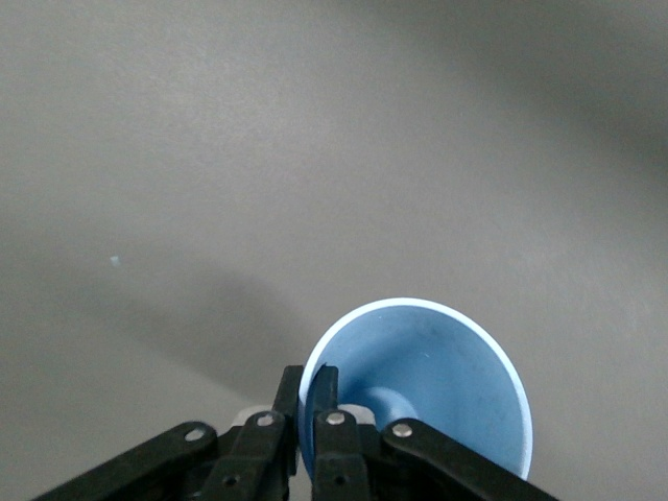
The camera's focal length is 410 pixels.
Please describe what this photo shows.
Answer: A black gripper reaches in from the bottom of the view and has its fingers at the rim of a light blue cup, with one finger inside it. The surface behind is plain grey, with soft shadows and a tiny pale speck on the left.
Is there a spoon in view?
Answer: No, there is no spoon in view.
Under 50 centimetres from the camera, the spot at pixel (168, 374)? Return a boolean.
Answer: true
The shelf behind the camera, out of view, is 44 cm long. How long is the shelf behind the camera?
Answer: 44 cm
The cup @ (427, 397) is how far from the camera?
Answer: 20.1 centimetres from the camera.
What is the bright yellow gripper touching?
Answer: The gripper is black; it's at a cup's rim.
